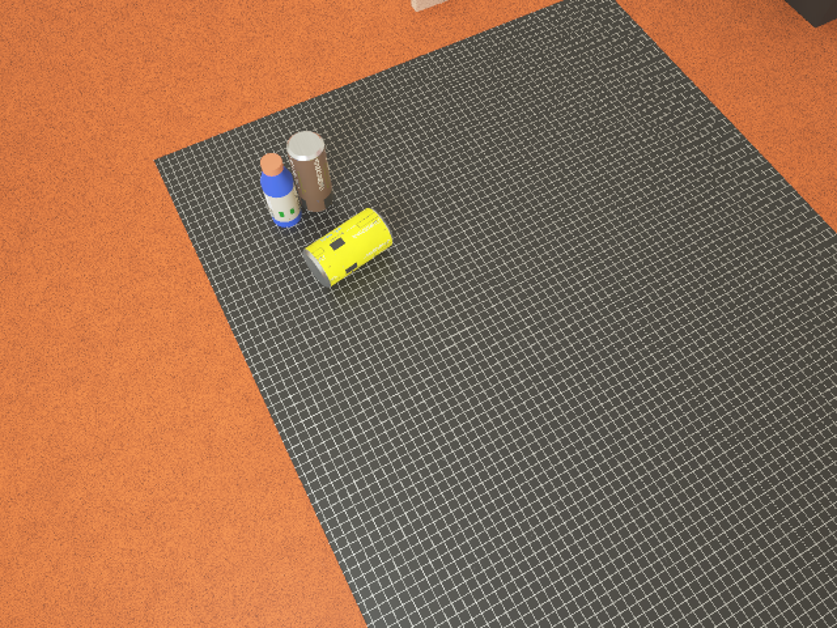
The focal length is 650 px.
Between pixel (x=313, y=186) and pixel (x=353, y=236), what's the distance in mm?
104 millimetres.
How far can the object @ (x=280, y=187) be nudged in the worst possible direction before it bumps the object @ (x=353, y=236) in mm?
70 millimetres.
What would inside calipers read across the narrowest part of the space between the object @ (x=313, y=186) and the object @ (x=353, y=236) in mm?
60 millimetres.
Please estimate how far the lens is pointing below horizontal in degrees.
65 degrees.
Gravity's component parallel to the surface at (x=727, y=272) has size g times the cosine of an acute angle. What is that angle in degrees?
90 degrees.
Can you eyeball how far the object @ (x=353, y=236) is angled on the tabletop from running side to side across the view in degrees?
39 degrees.
